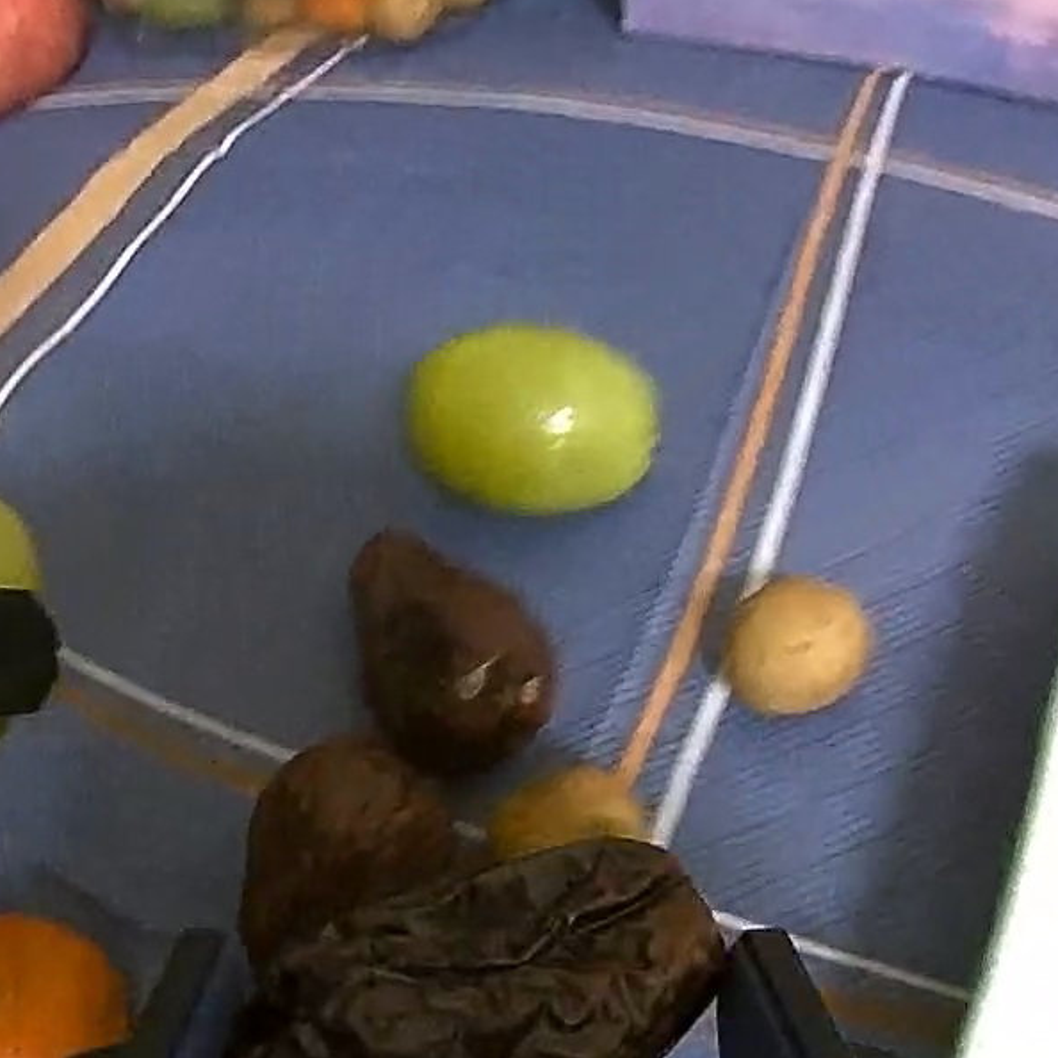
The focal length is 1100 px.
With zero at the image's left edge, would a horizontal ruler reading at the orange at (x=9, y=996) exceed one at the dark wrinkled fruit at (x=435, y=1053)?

no

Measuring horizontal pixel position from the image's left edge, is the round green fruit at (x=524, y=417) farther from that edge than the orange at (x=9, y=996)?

yes

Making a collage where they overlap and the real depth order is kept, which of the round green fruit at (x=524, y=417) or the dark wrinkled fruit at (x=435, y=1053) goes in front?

the dark wrinkled fruit

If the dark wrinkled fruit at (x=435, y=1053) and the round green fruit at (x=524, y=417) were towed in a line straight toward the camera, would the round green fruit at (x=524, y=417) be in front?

no

